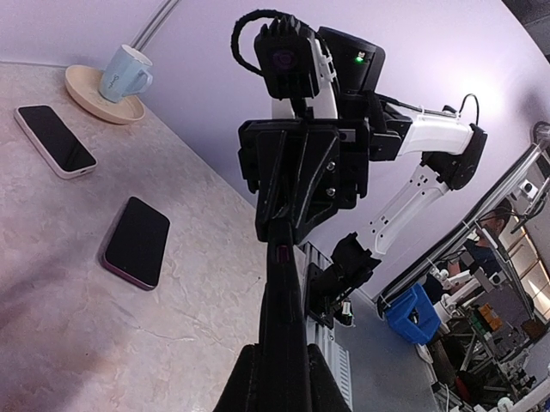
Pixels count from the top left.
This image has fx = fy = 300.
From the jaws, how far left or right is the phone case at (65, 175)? 26.7 centimeters to the left
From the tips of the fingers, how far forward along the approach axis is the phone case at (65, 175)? ~24.5 centimeters
